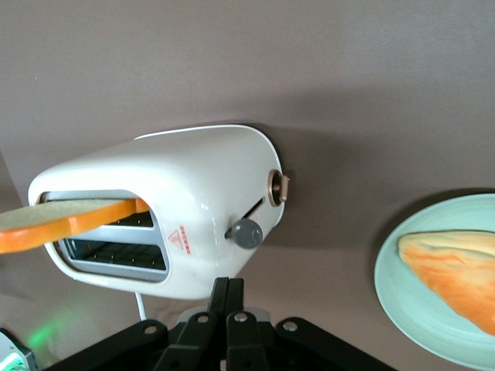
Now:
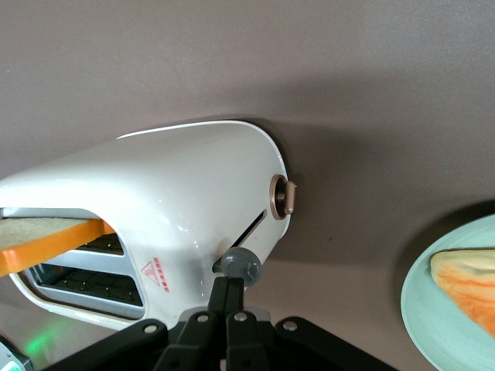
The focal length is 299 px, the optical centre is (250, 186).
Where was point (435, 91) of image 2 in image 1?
[399, 104]
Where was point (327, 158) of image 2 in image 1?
[315, 157]
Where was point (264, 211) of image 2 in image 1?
[263, 198]
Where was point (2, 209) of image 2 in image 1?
[48, 193]
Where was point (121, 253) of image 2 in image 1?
[151, 225]
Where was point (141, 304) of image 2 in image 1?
[165, 269]
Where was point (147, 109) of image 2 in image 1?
[162, 114]
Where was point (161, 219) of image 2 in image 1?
[187, 196]
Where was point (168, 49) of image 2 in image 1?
[183, 64]
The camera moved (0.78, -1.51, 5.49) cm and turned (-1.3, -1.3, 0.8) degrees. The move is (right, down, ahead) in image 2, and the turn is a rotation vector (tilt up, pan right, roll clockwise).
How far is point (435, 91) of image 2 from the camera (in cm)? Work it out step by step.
In image 1: (399, 104)
Lens distortion: small
With the camera's turn undone = (399, 104) rotated by (1.3, 1.3, -0.8) degrees = (407, 93)
Shift in x = 407 − 435 = -28 px
Pixels from centre = 407 − 250 = 157 px
Depth = (focal length × move right − pixels from centre × move ahead) ÷ shift = (299 × 0.78 − 157 × 5.49) ÷ (-28) = (233.22 − 861.93) ÷ (-28) = -628.71 ÷ (-28) = 22.5 cm
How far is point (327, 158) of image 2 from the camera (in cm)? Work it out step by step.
In image 1: (315, 157)
Lens distortion: small
With the camera's turn undone = (315, 157) rotated by (1.3, 1.3, -0.8) degrees = (322, 149)
Shift in y = 149 − 158 = -9 px, too small to triangulate
Estimated depth ≈ 27.3 cm
